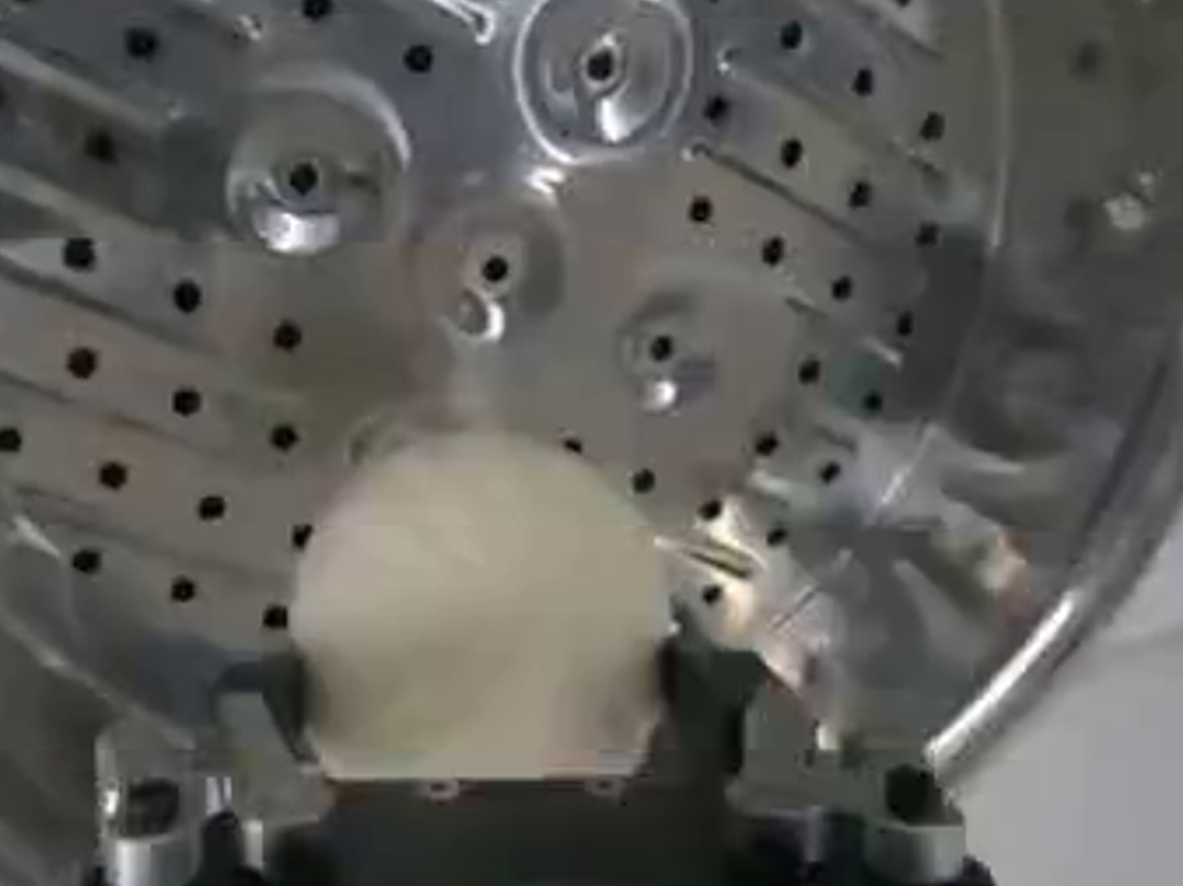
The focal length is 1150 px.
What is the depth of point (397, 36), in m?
0.244
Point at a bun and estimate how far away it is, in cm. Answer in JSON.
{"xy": [477, 607], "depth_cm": 21.4}
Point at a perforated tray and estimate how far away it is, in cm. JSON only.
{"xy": [502, 267], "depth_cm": 26.9}
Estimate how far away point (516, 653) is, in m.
0.215
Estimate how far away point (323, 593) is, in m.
0.208
